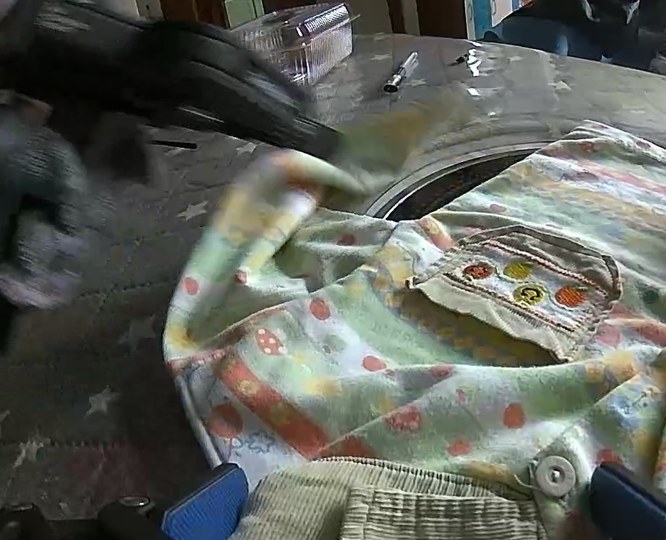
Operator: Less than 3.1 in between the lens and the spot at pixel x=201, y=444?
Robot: no
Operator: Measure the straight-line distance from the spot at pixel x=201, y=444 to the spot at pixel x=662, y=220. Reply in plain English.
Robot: Roughly 9.5 in in a straight line.
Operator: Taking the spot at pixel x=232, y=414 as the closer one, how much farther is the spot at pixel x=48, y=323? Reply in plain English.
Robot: Something like 3.3 in.
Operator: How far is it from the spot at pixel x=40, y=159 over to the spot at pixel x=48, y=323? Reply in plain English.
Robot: About 6.1 in.
